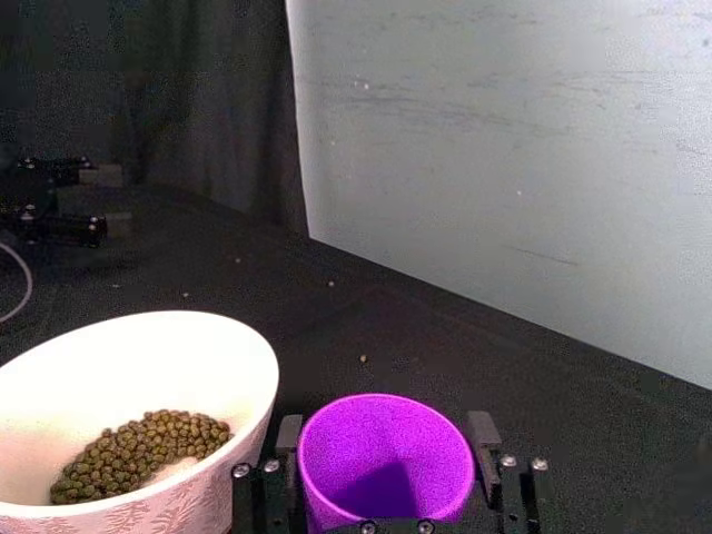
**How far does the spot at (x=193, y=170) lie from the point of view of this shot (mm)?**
892 millimeters

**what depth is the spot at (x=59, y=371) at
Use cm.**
22.7 centimeters

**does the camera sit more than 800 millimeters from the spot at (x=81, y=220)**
no

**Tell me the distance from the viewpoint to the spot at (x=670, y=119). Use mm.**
530 millimeters

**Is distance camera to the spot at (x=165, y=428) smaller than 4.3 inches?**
no

